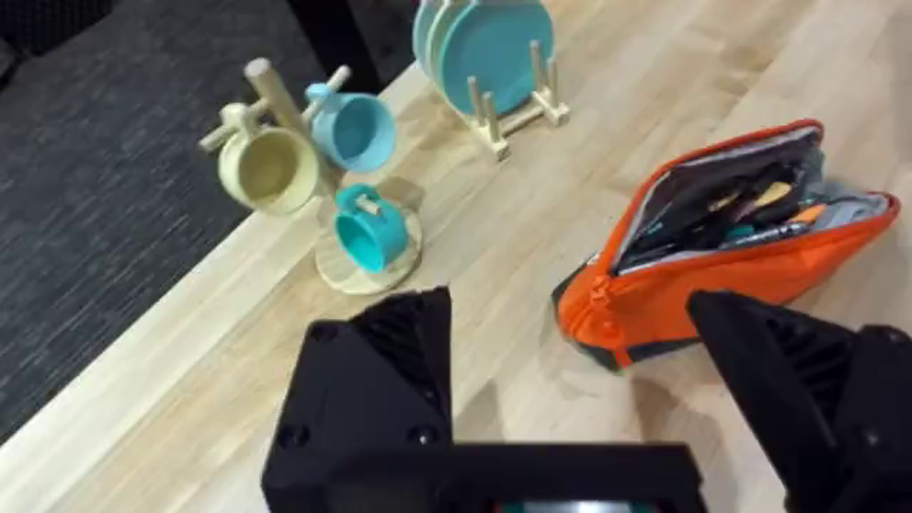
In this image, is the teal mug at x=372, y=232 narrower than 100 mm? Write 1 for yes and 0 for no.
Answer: 1
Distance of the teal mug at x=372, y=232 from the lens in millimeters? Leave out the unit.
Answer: 384
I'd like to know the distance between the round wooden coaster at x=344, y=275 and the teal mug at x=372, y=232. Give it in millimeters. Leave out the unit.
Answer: 94
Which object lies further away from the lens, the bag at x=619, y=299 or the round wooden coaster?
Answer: round wooden coaster
